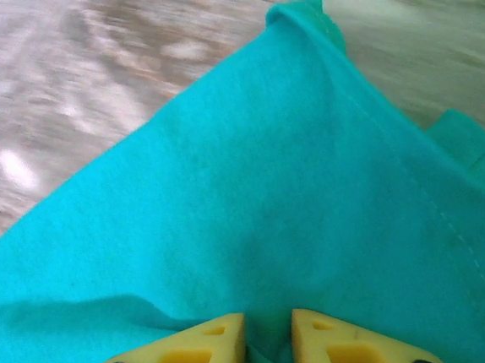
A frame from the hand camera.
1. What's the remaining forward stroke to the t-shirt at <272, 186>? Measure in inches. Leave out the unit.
1.2
